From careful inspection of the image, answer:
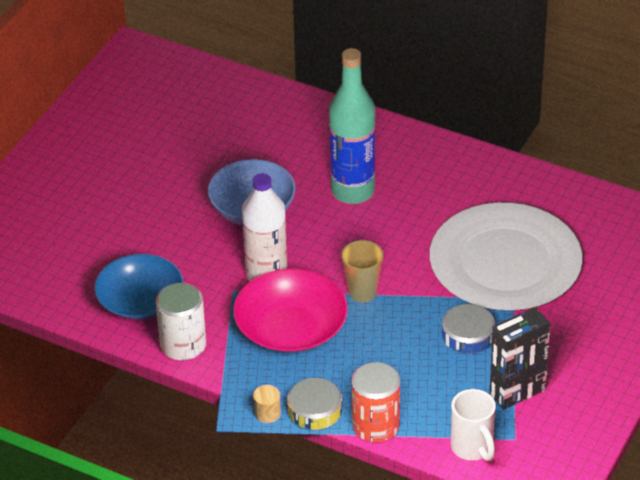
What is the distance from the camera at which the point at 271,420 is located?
11.989 ft

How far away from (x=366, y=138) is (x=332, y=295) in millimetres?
285

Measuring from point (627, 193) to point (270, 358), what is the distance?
71.4 cm

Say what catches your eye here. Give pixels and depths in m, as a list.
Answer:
- bowl [239,186]: 4.024 m
- box [519,358]: 3.601 m

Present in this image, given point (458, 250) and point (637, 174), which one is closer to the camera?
point (458, 250)

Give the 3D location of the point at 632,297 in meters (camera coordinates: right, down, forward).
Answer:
(0.513, 0.094, 3.837)

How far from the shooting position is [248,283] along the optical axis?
3817 millimetres

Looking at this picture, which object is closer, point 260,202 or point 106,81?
point 260,202

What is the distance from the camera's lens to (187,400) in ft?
15.671

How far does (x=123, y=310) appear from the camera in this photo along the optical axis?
3.831m

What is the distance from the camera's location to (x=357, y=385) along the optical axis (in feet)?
11.686

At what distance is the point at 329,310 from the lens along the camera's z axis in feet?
12.494

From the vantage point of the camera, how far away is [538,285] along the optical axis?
385.1cm

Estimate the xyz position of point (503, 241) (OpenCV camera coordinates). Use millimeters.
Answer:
(309, 3, 3930)

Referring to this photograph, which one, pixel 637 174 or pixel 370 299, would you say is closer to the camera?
pixel 370 299

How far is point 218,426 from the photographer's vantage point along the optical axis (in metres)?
3.654

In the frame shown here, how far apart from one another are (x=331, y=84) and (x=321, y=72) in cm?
3.7

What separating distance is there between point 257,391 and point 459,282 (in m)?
0.422
